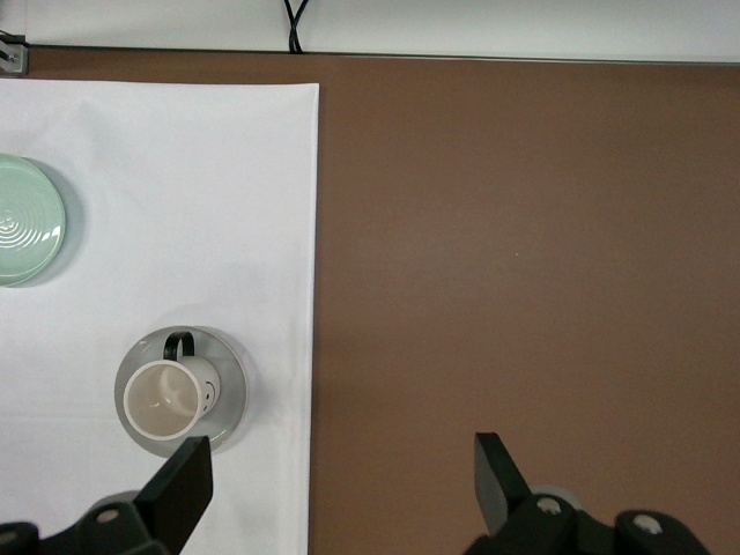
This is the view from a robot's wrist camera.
What depth does the camera see the surface at column 680, row 31 at? Approx. 24.6 in.
If I'm looking through this camera, how far away is the gray plate at column 235, row 386? Approx. 24.2 in.
10 in — is the mug at column 169, row 399 closer than that to the camera? No.
Is the surface at column 488, row 498 at less than 10 in from the camera? Yes.
distance from camera to the surface at column 577, row 95? Approx. 24.7 in.
Estimate the true distance between the gray plate at column 235, row 386 and the mug at column 169, row 399. Approx. 3.4 in.
